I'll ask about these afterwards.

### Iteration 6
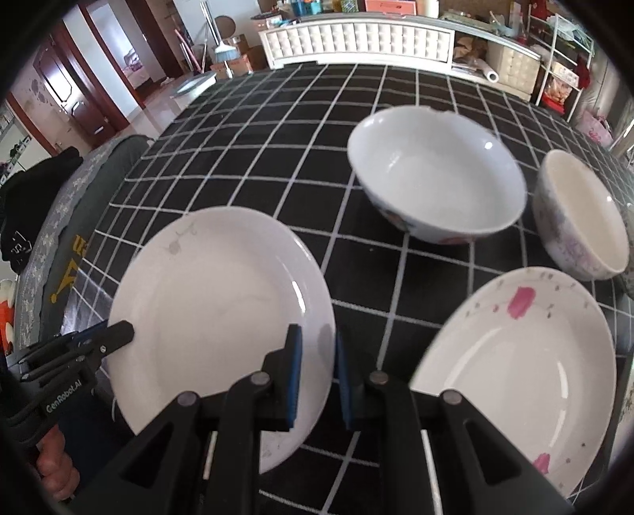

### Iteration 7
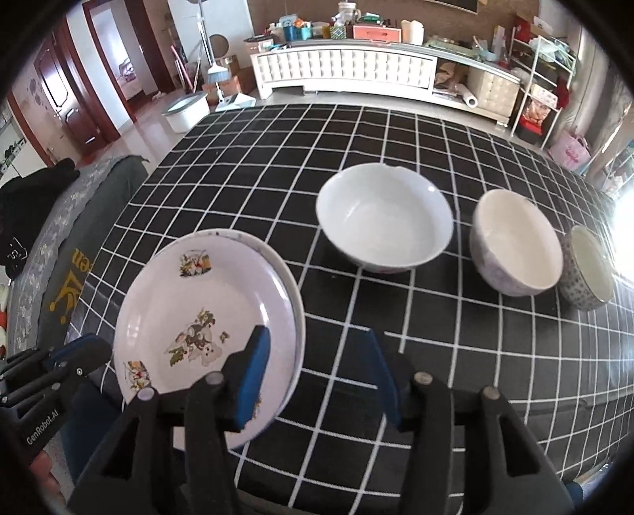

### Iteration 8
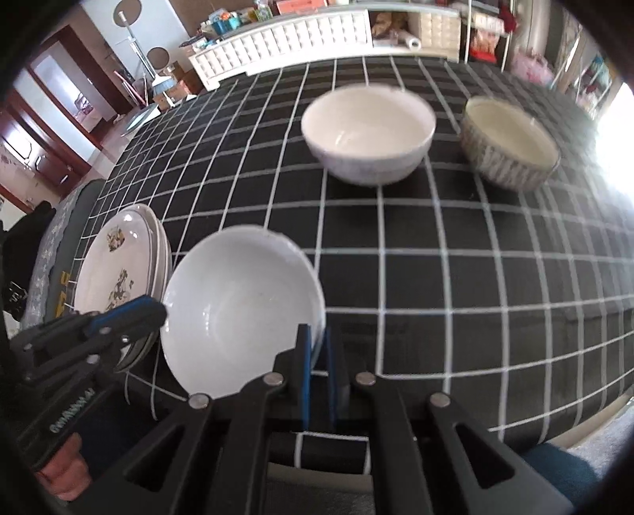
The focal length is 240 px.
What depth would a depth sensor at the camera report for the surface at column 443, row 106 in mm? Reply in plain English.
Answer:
233 mm from the camera.
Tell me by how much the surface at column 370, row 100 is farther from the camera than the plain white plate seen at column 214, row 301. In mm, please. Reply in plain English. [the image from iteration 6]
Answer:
Roughly 100 mm.
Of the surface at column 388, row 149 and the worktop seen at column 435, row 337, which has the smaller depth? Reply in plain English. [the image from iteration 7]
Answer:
That's the worktop seen at column 435, row 337.
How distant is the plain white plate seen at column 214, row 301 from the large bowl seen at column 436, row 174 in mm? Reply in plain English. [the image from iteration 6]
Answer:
Somewhere around 175 mm.
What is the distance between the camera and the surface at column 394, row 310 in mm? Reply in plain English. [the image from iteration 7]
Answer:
I'd estimate 204 mm.
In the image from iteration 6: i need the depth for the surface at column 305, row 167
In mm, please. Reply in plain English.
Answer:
It's about 204 mm away.
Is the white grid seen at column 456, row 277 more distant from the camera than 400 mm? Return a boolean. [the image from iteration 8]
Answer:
False
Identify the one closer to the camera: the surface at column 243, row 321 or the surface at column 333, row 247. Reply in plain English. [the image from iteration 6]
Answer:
Going with the surface at column 243, row 321.
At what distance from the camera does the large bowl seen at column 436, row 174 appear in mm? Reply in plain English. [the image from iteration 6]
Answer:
Looks like 153 mm.
